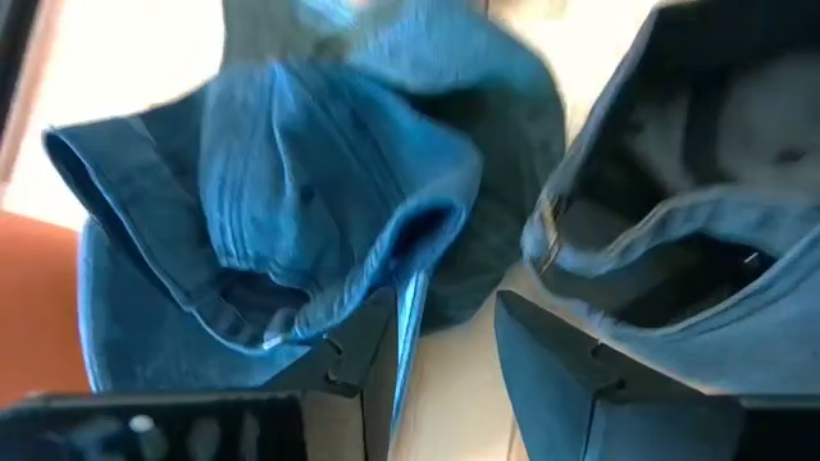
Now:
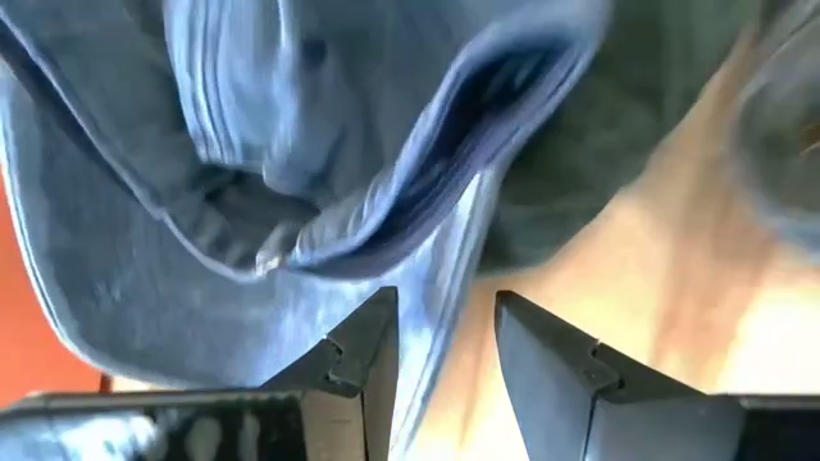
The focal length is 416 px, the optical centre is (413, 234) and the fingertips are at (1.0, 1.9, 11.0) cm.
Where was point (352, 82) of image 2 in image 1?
[331, 213]
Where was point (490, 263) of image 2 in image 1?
[427, 326]
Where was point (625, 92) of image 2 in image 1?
[505, 209]
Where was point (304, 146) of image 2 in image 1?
[300, 256]
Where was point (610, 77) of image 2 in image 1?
[494, 199]
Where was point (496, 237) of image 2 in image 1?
[431, 306]
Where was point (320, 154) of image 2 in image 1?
[310, 259]
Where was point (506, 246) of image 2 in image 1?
[442, 308]
